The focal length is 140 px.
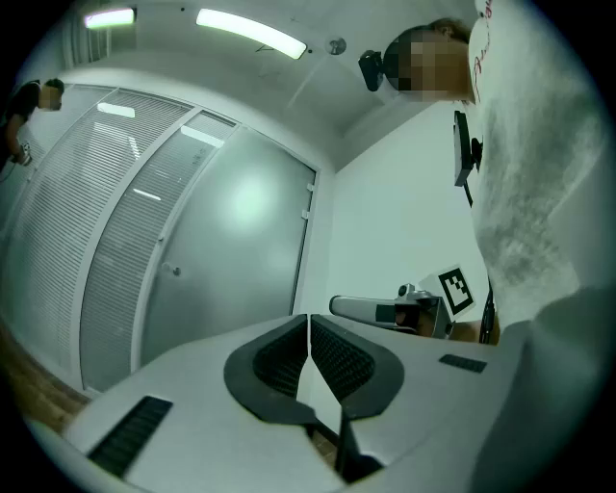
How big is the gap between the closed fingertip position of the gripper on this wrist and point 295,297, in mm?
890

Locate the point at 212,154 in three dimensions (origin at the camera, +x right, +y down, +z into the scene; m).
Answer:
(-0.706, -0.664, 0.853)

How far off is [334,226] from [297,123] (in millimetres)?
1389

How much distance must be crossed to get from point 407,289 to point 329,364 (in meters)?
0.166

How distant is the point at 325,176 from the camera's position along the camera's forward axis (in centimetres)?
145.7

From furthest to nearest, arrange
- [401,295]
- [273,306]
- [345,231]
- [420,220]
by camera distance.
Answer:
[345,231] → [273,306] → [420,220] → [401,295]

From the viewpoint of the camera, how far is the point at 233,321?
0.725 meters

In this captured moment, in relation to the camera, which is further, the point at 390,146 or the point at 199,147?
the point at 390,146

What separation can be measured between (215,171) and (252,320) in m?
1.011

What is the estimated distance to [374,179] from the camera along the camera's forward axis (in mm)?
1074

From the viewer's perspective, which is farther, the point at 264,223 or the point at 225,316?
the point at 264,223

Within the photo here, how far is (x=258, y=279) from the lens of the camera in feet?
2.847

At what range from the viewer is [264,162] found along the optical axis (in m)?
1.087

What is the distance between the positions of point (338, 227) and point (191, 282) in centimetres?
111.8

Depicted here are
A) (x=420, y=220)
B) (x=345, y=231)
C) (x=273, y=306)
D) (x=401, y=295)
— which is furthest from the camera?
(x=345, y=231)

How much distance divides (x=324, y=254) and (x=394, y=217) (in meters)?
0.587

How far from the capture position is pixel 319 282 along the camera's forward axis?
3.518ft

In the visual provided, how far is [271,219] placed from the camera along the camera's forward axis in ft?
3.337

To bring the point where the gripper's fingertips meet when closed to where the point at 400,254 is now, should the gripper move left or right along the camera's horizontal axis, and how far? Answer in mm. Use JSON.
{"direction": "right", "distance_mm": 506}

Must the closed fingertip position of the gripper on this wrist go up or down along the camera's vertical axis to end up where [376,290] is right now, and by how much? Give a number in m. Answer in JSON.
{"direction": "down", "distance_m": 0.208}

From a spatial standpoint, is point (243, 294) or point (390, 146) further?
point (390, 146)

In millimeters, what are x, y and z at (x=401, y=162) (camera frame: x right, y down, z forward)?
(707, -626, 904)

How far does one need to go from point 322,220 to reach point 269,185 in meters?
0.532

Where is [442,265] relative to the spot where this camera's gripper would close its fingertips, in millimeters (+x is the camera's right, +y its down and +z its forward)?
(613, 42, 422)

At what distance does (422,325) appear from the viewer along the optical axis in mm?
138

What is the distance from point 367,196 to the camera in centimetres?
108.1

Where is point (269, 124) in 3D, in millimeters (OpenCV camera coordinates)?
(-404, -1234, 1216)
